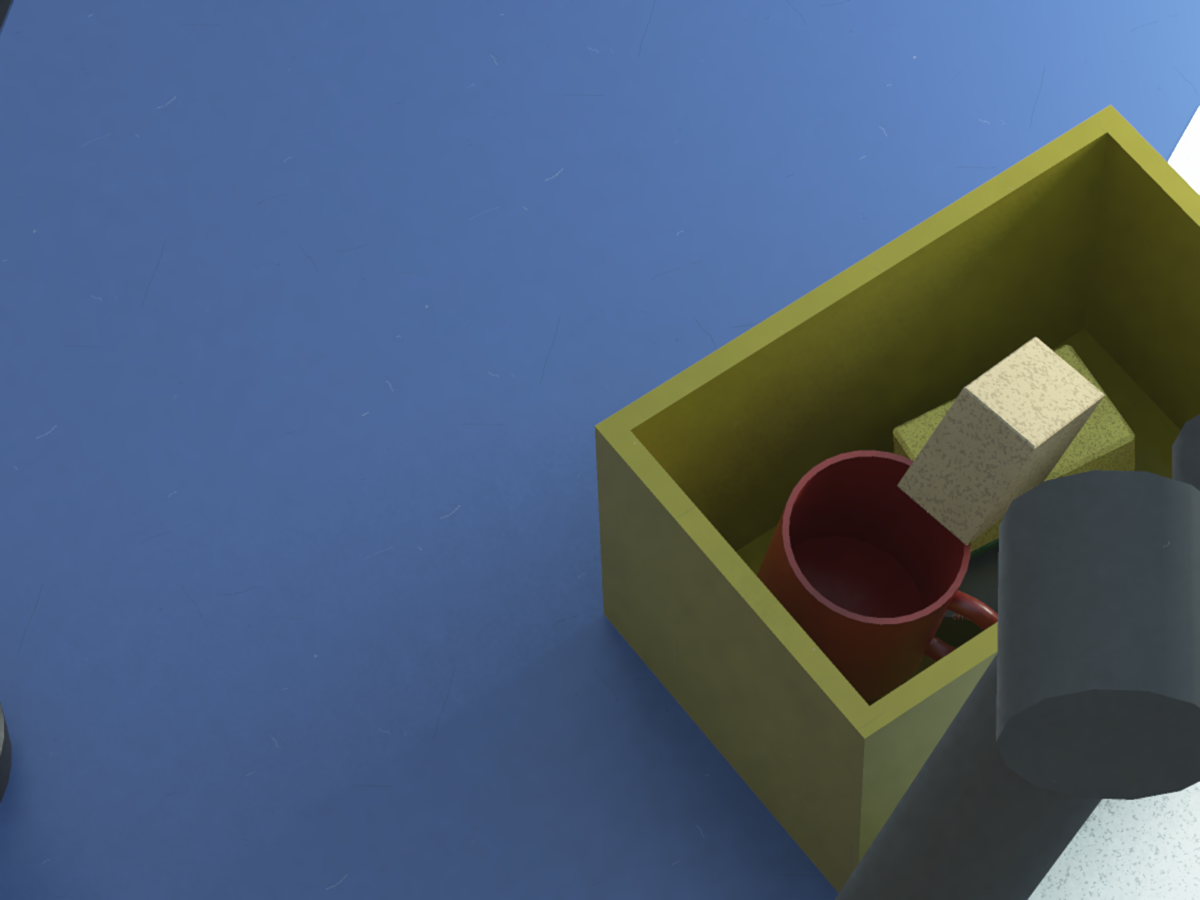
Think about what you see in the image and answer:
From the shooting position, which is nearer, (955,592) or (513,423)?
(955,592)

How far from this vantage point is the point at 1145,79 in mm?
2391

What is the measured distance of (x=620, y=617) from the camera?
2.208 m

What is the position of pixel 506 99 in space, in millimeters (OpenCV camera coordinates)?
(-49, -182, 2394)

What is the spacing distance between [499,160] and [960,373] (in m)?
0.281

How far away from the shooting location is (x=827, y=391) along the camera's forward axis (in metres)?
2.178

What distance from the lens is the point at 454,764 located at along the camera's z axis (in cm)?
218.7

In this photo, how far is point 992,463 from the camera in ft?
6.779

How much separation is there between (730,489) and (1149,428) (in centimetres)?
22.7

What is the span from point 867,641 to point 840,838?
0.091m

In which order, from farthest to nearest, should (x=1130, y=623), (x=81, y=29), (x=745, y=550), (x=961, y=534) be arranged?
(x=81, y=29) > (x=745, y=550) > (x=961, y=534) > (x=1130, y=623)

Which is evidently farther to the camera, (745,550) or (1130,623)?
(745,550)

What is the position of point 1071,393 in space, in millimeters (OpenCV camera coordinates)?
(214, -26, 2094)

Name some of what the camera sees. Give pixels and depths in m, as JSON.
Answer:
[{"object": "mug", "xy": [868, 570], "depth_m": 2.190}]

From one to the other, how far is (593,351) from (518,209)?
0.313 feet

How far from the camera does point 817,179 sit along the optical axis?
2.362 m

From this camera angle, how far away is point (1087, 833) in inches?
85.00

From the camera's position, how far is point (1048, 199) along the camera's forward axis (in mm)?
2177
